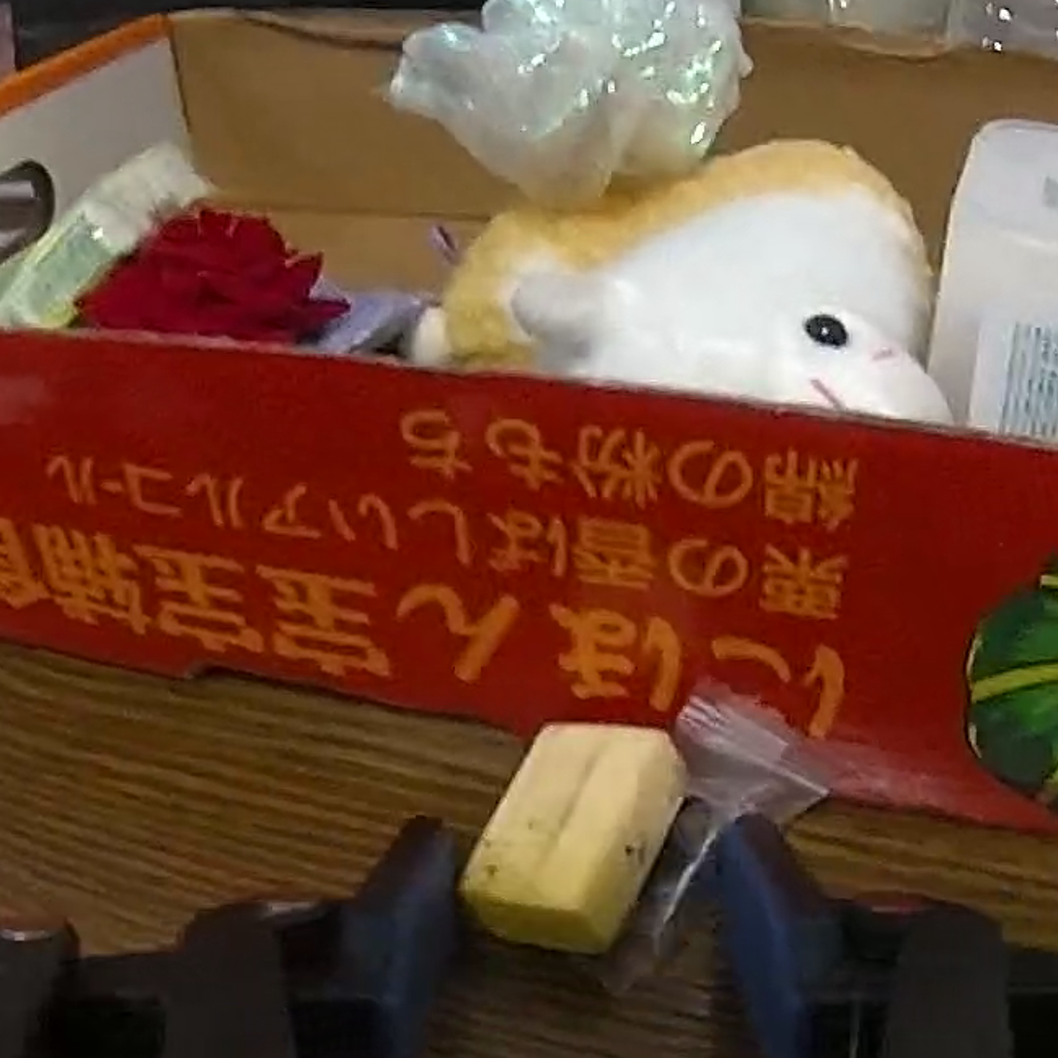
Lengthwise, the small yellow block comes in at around 3.4 centimeters.
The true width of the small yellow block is 2.2 centimeters.
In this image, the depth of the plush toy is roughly 17.7 centimeters.
